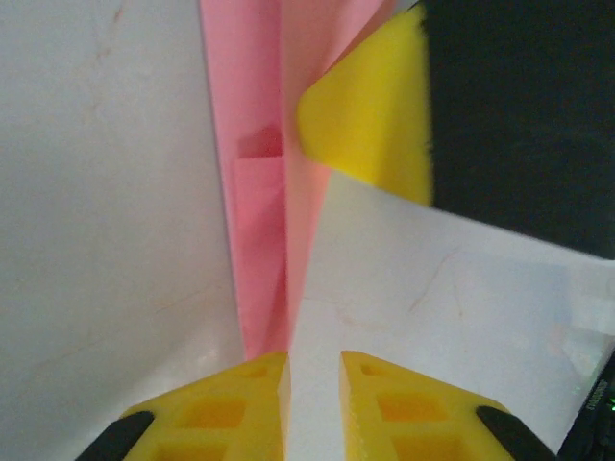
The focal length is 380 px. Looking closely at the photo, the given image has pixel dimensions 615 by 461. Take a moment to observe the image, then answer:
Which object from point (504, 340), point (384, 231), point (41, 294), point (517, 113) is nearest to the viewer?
point (517, 113)

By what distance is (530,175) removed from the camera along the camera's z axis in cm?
6.3

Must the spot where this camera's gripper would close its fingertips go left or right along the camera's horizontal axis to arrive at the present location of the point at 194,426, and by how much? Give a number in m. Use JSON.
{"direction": "left", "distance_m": 0.022}

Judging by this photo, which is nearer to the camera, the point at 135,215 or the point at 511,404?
the point at 135,215

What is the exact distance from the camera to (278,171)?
11.4 centimetres

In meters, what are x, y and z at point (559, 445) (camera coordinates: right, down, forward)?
(0.217, 0.186, 0.323)

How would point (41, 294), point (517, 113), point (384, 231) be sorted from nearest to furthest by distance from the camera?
point (517, 113), point (41, 294), point (384, 231)

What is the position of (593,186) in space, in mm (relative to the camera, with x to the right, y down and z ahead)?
(46, -7, 60)

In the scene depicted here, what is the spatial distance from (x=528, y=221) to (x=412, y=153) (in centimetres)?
2.3

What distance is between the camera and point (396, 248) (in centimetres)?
15.7

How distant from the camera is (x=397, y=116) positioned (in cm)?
6.9

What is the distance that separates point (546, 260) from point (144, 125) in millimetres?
271

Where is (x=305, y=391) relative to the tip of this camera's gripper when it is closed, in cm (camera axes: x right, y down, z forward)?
(-0.3, 2.2, 3.9)

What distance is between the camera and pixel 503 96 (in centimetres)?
6.2

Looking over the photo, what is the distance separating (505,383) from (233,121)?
236 mm

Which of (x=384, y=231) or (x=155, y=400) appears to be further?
(x=384, y=231)

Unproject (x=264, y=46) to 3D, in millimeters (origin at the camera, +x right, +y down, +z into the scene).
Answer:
(-13, -53, 109)

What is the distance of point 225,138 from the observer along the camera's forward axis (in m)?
0.105

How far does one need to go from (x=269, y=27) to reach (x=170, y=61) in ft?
0.106

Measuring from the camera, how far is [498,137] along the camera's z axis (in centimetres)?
6.3

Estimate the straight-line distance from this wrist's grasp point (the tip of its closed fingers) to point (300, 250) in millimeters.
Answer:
42

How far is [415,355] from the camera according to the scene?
6.81 inches

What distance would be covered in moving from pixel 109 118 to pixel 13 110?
0.058 feet

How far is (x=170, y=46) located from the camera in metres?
0.094

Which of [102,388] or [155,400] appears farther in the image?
[102,388]

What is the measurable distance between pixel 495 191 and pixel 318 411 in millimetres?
107

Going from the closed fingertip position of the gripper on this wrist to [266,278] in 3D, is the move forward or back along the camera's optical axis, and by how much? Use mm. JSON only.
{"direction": "forward", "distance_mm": 23}
